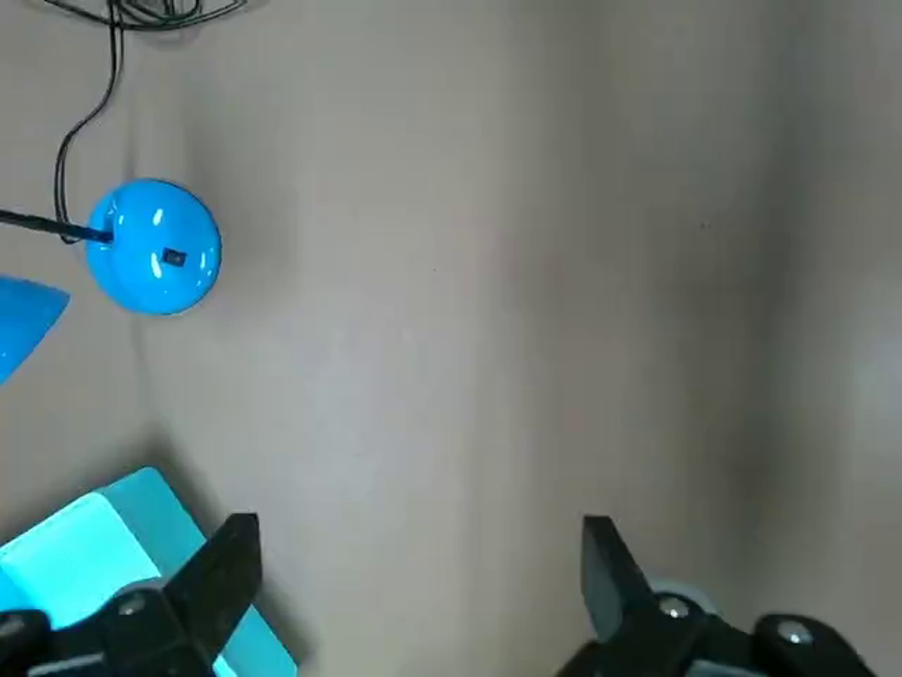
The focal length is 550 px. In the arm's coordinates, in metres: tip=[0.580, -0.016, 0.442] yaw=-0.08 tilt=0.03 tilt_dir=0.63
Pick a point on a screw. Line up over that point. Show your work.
Screw: at (791, 631)
Where the gripper would land: (443, 349)
Offset right in the image ≈ 0.062 m
Offset up in the image ≈ 0.011 m (measured in the arm's xy plane; from this camera angle, the point appears below the landing spot)
Image right, in the arm's axes = (cos(yaw), sin(yaw)) = (cos(-0.08), sin(-0.08)) = (0.997, -0.080)
Image up, in the arm's axes = (-sin(yaw), cos(yaw)) = (0.080, 0.997)
Move = offset right × image right + offset up × image up = 0.062 × (0.997, -0.080) + 0.011 × (0.080, 0.997) = (0.063, 0.006) m
Goal = tip + move = (0.580, -0.016) + (0.063, 0.006) = (0.643, -0.010) m
Distance to move = √(0.063² + 0.006²) = 0.063 m
Already lined up (within 0.02 m)? 0.063 ≥ 0.02, so no
